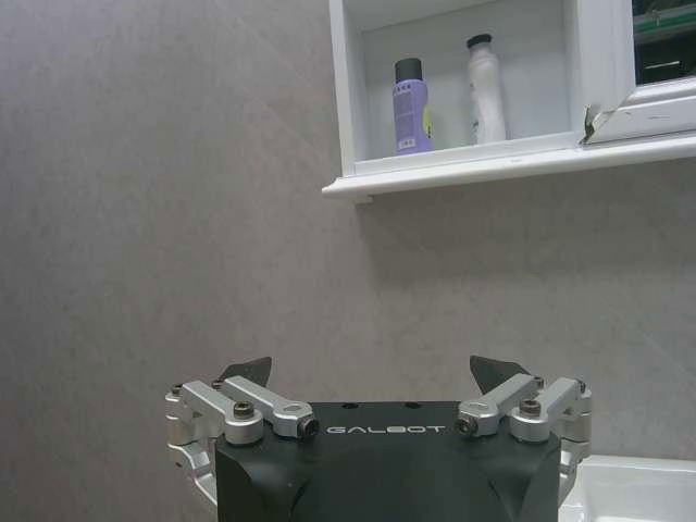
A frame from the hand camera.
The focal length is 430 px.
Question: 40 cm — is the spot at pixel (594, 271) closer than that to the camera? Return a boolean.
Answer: false

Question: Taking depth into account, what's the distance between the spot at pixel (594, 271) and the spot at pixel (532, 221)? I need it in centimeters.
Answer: It's about 9.8 cm.

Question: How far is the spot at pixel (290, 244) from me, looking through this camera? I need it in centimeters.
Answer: It's 66.5 cm away.

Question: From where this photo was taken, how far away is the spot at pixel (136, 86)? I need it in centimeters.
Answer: It's 73.1 cm away.

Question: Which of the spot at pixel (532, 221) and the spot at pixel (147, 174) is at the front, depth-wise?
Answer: That would be the spot at pixel (532, 221).

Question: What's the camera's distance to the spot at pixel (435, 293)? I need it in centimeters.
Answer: I'd say 60.4 cm.

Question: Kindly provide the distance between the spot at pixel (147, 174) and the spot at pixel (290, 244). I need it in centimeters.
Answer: 29.8 cm or so.

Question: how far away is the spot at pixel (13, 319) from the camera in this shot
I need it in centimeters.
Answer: Close to 86.9 cm.

